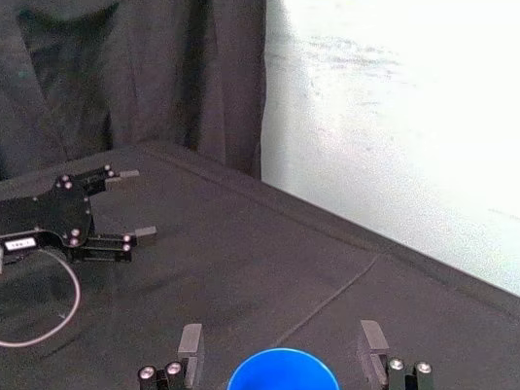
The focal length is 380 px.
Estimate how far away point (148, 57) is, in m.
0.762
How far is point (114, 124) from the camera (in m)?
0.807
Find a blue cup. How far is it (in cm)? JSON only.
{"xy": [279, 379], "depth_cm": 24.3}
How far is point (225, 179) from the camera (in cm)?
66.2
